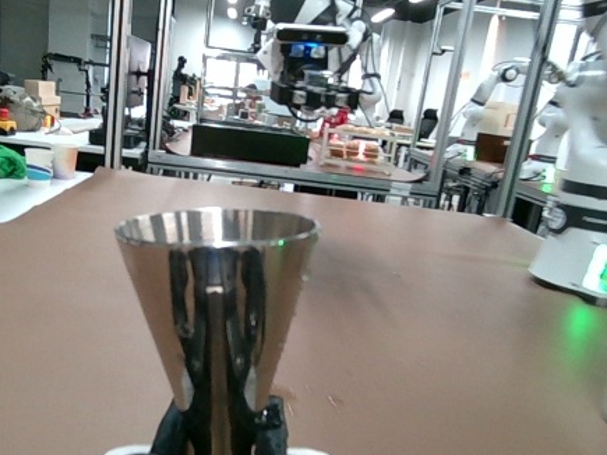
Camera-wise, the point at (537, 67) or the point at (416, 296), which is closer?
The point at (416, 296)
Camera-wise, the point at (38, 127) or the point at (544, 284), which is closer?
The point at (544, 284)
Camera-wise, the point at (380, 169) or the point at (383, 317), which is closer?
The point at (383, 317)
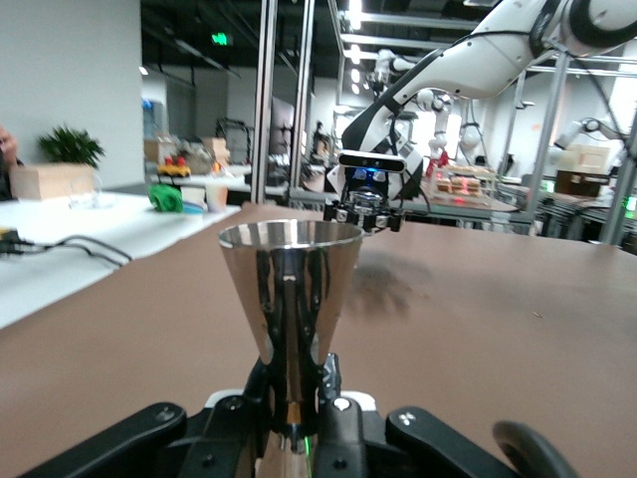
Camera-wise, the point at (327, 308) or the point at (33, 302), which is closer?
The point at (327, 308)
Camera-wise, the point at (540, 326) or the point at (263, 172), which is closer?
The point at (540, 326)
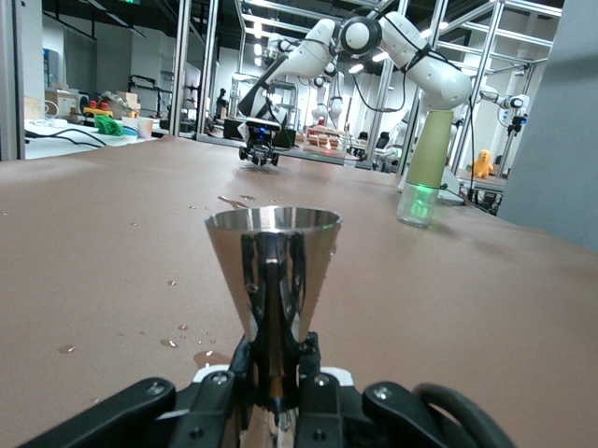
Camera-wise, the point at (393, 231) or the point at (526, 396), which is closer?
The point at (526, 396)
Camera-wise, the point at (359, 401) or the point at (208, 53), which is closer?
The point at (359, 401)
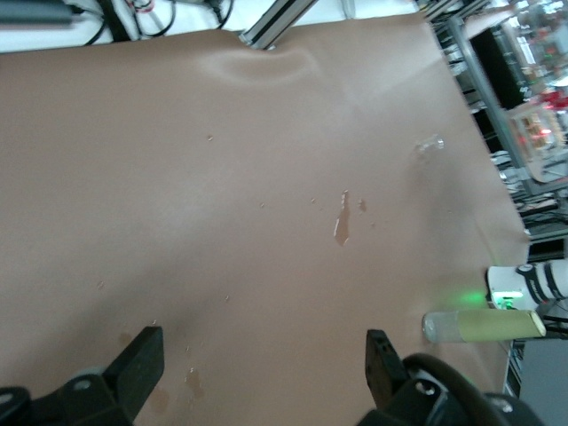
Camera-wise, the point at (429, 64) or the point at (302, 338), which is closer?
The point at (302, 338)
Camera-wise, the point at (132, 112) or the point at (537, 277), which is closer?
The point at (132, 112)
